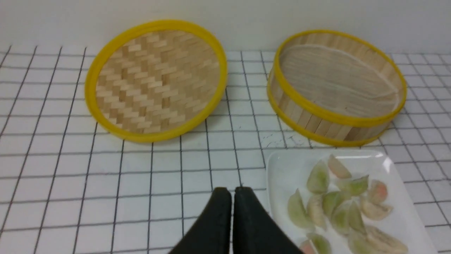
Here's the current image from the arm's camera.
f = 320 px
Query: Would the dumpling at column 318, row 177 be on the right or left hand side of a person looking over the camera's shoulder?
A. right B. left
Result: A. right
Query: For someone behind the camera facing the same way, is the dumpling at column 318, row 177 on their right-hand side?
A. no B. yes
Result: B. yes
